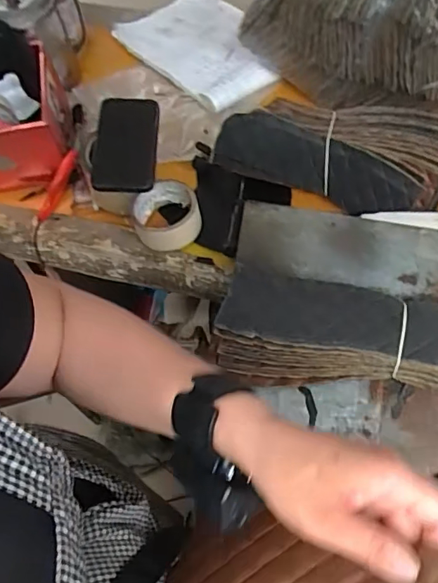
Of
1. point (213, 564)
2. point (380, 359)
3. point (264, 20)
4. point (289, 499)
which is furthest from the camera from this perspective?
point (264, 20)

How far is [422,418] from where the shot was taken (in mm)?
464

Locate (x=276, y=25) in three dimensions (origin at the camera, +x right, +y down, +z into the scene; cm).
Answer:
(8.2, -34.8, 72.6)

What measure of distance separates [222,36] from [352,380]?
643mm

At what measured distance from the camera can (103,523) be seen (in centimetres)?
32.1

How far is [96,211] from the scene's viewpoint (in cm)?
71.2

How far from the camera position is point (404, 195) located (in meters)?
0.611

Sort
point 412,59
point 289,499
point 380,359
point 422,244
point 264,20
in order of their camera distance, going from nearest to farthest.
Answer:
1. point 289,499
2. point 380,359
3. point 422,244
4. point 412,59
5. point 264,20

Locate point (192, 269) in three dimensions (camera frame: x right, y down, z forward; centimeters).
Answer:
(-3.2, -2.3, 65.8)

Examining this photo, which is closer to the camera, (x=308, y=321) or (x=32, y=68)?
(x=308, y=321)

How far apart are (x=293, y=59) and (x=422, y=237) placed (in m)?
0.338

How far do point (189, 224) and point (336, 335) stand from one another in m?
0.275

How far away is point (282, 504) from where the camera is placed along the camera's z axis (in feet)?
0.784

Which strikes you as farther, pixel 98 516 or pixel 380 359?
pixel 380 359

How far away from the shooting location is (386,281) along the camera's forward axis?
546 mm

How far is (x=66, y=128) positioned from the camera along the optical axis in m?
0.773

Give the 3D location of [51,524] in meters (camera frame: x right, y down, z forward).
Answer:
(-0.077, 0.108, 0.215)

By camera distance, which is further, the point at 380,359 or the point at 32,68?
the point at 32,68

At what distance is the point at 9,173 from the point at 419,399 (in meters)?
0.613

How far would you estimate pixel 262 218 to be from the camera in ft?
1.995

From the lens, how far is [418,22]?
1.985 feet

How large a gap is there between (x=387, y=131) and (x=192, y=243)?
290 millimetres

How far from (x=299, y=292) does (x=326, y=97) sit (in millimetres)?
400
